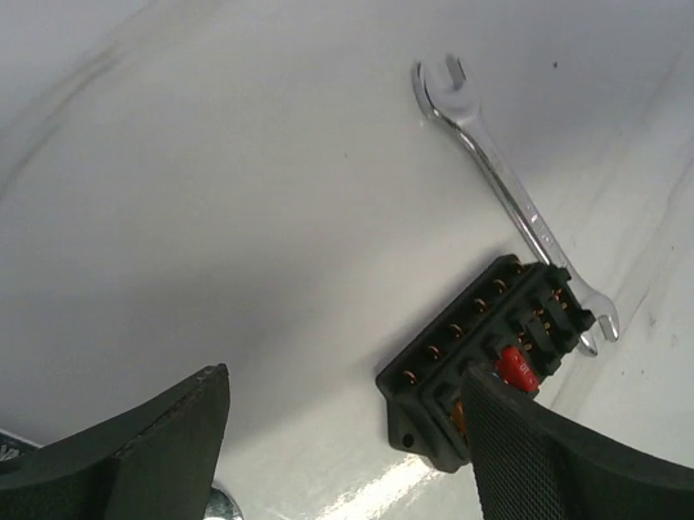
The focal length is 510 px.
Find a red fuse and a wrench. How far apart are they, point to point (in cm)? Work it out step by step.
Red fuse: pixel (514, 370), depth ~ 19.9 cm
Wrench: pixel (453, 106), depth ~ 23.4 cm
Difference across the image ~ 12.0 cm
Depth difference = 23.4 - 19.9 = 3.5 cm
Distance = sqrt(difference across the image**2 + depth difference**2) = sqrt(12.0**2 + 3.5**2) = 12.5 cm
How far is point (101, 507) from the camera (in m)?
0.07
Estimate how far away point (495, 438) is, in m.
0.12
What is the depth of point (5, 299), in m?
0.15
